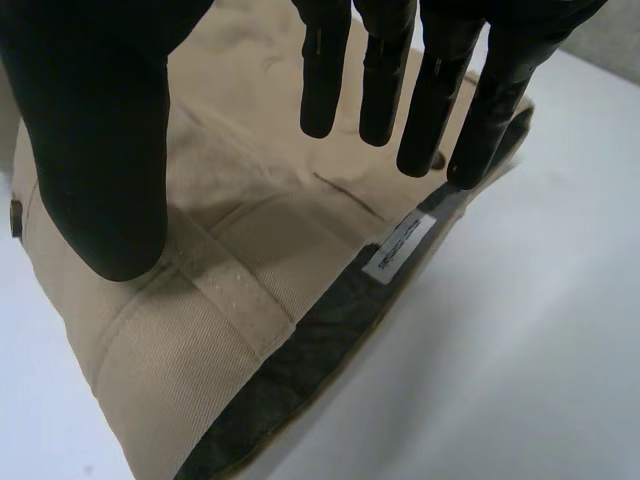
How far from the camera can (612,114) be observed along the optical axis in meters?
0.458

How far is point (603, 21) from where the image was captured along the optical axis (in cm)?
54.4

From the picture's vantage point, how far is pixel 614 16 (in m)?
0.533

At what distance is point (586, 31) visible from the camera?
0.563 metres

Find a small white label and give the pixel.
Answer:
[398,247]

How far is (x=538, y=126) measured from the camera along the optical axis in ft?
1.316

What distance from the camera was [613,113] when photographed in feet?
1.504

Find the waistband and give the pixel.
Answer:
[225, 290]

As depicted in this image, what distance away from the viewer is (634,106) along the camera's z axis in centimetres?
48.2

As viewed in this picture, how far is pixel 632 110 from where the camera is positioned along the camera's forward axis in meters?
0.473
